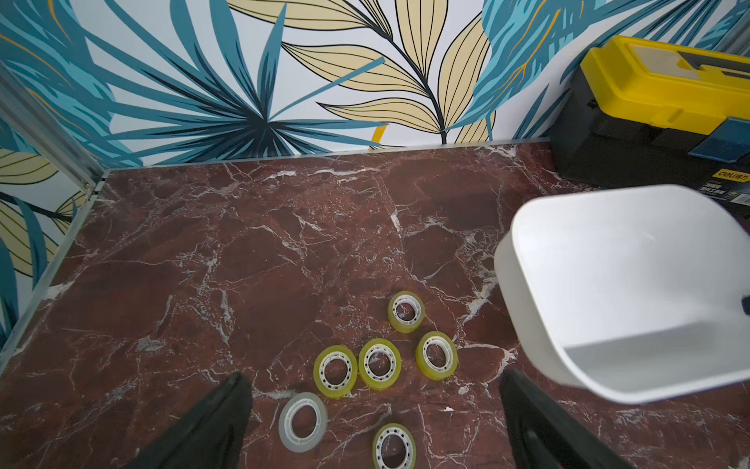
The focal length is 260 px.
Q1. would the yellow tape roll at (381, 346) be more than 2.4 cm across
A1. Yes

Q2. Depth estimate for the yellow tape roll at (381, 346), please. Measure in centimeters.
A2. Depth: 30.5 cm.

